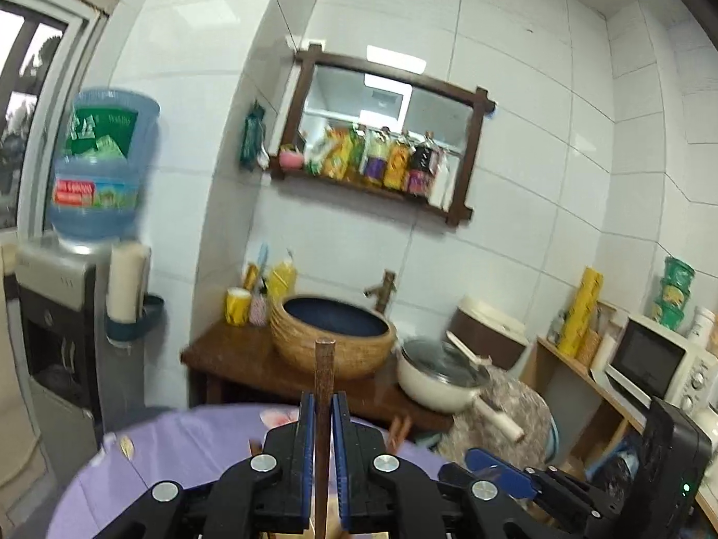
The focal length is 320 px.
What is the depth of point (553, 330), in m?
1.13
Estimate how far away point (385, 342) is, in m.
0.88
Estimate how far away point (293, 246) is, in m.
1.19
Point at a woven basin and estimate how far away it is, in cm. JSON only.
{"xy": [348, 318], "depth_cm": 111.4}
